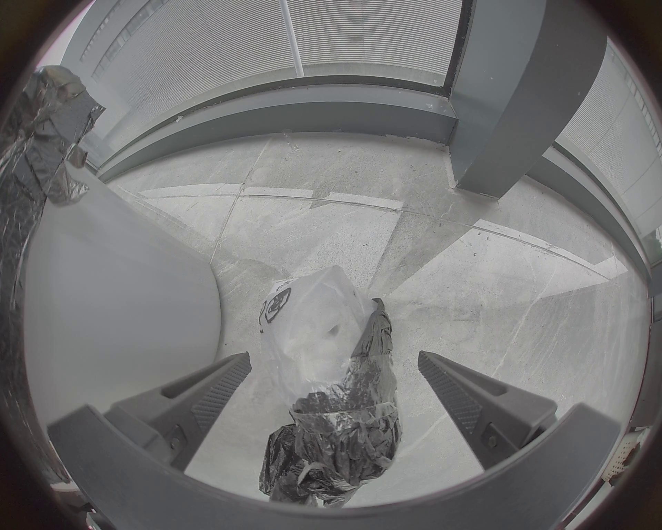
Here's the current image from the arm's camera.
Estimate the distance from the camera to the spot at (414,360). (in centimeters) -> 13.2 cm, roughly.
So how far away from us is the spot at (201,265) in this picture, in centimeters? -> It's roughly 16.0 cm from the lens.
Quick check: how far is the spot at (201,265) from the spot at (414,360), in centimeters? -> Looks like 22.1 cm.
